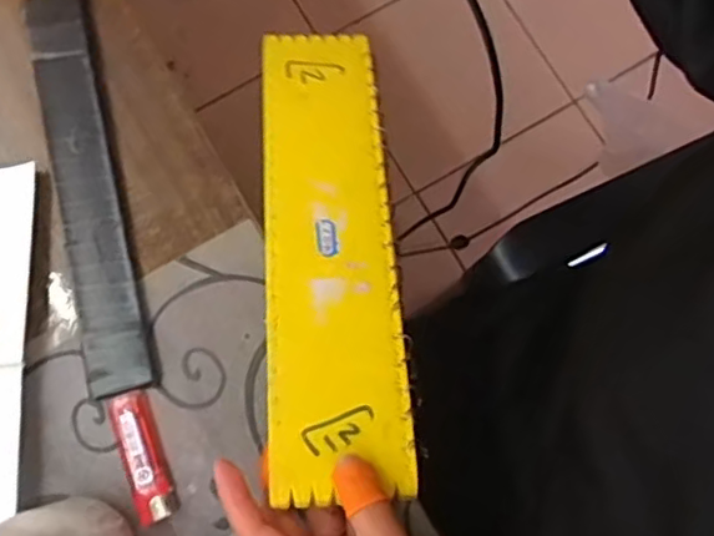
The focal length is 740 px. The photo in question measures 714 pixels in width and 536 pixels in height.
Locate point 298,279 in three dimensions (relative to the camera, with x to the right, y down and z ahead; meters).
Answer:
(-0.036, 0.007, 0.457)

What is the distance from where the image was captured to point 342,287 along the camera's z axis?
1.497 feet

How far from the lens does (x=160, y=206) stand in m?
0.492

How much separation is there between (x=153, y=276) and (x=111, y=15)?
0.188 m

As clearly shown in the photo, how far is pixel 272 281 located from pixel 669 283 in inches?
9.61

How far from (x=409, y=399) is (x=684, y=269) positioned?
0.618ft

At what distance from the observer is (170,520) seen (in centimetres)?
45.7

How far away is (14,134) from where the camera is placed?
50.3 centimetres

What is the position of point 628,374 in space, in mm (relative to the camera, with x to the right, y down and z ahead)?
(113, 44, 306)

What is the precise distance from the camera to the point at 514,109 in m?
1.234

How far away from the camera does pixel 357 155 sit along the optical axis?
0.515 meters

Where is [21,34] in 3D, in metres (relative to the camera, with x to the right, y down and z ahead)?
(-0.235, -0.164, 0.517)

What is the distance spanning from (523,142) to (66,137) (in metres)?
0.899

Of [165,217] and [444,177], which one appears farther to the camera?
[444,177]

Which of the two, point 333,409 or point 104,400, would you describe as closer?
point 333,409

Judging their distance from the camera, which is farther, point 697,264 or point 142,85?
point 142,85

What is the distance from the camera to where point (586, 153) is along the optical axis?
1215 mm

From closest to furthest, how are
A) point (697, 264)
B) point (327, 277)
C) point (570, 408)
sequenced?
1. point (697, 264)
2. point (570, 408)
3. point (327, 277)

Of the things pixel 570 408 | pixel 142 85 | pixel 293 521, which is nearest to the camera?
pixel 570 408

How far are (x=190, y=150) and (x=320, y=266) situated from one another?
0.125 m

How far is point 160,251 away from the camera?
0.486m

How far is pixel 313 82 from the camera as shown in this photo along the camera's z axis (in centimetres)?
54.1

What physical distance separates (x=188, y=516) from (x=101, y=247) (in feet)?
0.590
